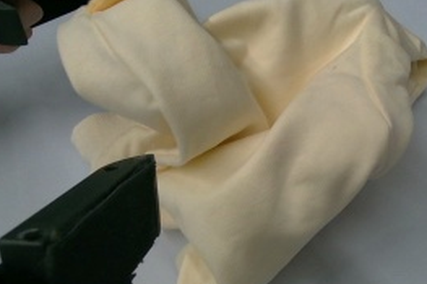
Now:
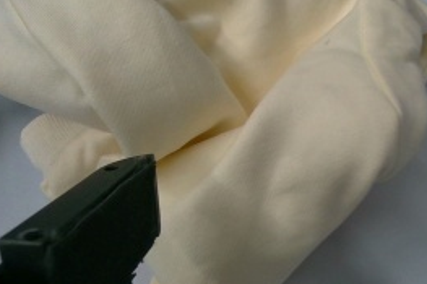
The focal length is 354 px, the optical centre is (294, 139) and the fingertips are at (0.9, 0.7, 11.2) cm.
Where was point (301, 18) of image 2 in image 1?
[313, 46]
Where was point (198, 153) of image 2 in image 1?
[231, 150]
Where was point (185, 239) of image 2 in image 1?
[223, 216]
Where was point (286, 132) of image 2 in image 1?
[302, 136]
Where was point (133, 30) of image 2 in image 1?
[190, 53]
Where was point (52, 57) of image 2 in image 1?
[132, 72]
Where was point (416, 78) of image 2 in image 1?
[404, 99]
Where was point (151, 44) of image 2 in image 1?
[203, 65]
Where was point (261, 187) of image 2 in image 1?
[282, 178]
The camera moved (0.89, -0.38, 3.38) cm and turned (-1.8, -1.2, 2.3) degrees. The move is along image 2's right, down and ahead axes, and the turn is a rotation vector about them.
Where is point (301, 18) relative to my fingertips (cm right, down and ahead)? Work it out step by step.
Same point in image 1: (313, 46)
Lens distortion: small
Without the rotation = (313, 46) rotated by (1.8, 1.2, -2.3) degrees = (317, 33)
Parallax in x = 317 - 301 = 16 px
Pixels from centre = 317 - 294 = 23 px
Depth = (focal length × move right - pixels from centre × move ahead) / parallax = (354 × 0.89 - 23 × 3.38) / 16 = (315.06 - 77.74) / 16 = 237.32 / 16 = 14.8 cm
Right of the camera = (x - centre x) × depth / focal length = (301 - 294) × 14.8 / 354 = 0.3 cm
Down from the camera = (y - centre y) × depth / focal length = (18 - 139) × 14.8 / 354 = -5.1 cm
From the fingertips = (right, down, depth) - fingertips = (0.3, -5.1, 14.8) - (0.9, 0.7, 11.2) = (-0.6, -5.8, 3.6) cm
Would the fingertips close on that exact spot? no
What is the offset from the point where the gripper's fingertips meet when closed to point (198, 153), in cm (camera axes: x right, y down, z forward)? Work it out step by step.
Same point in image 1: (231, 150)
Lens distortion: small
Without the rotation = (231, 150) rotated by (1.8, 1.2, -2.3) degrees = (239, 141)
Parallax in x = 239 - 198 = 41 px
Pixels from centre = 239 - 294 = -55 px
Depth = (focal length × move right - pixels from centre × move ahead) / parallax = (354 × 0.89 - (-55) × 3.38) / 41 = (315.06 - (-185.9)) / 41 = 500.96 / 41 = 12.2 cm
Right of the camera = (x - centre x) × depth / focal length = (198 - 294) × 12.2 / 354 = -3.3 cm
Down from the camera = (y - centre y) × depth / focal length = (153 - 139) × 12.2 / 354 = 0.5 cm
From the fingertips = (right, down, depth) - fingertips = (-3.3, 0.5, 12.2) - (0.9, 0.7, 11.2) = (-4.2, -0.2, 1.0) cm
Would the fingertips close on that exact spot? maybe
